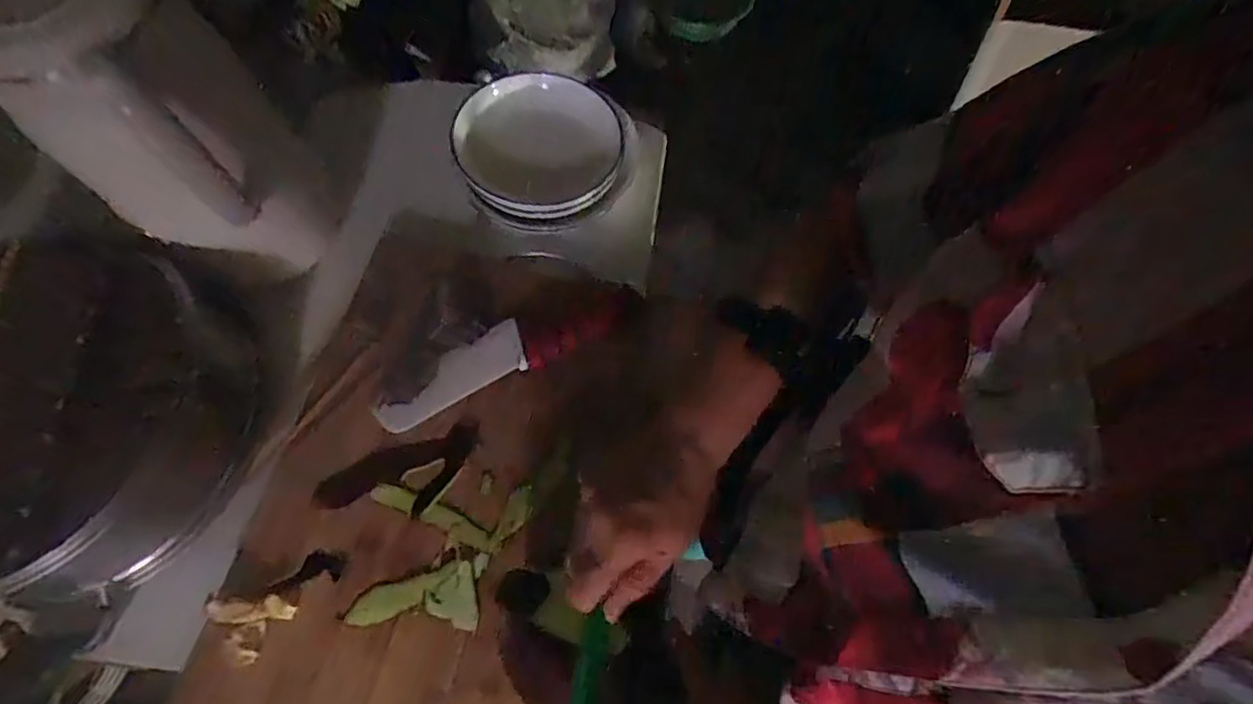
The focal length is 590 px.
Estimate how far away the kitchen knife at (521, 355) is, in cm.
55.7
